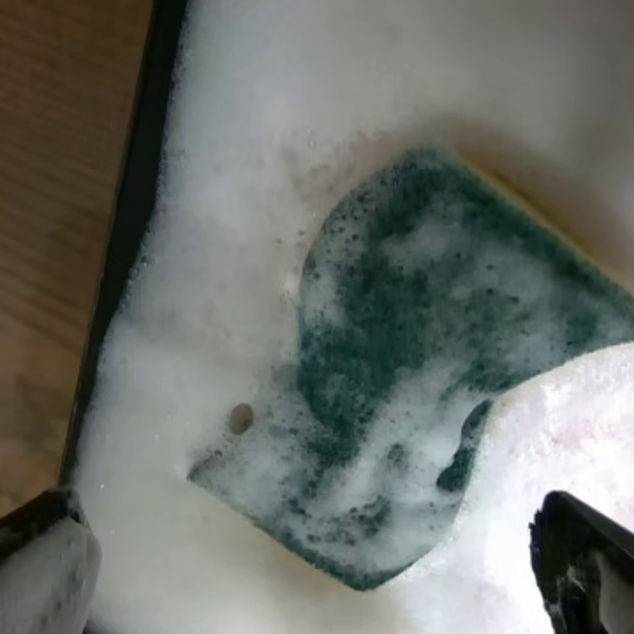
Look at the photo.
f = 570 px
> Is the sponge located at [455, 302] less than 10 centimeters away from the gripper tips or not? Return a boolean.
True
